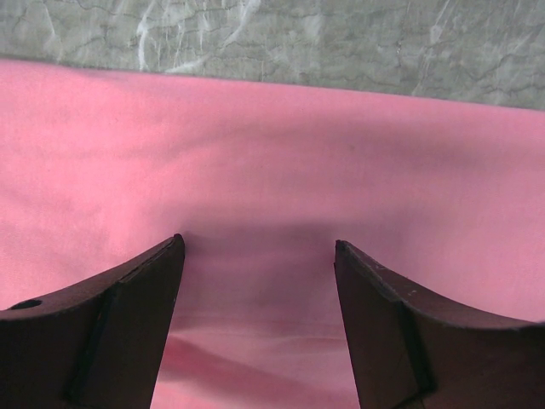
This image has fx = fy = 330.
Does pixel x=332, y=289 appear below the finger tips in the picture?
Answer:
Yes.
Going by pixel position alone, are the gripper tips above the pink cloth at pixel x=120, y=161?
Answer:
No.
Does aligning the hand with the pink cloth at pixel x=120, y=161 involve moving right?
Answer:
No.
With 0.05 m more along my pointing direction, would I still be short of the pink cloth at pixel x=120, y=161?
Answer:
No.
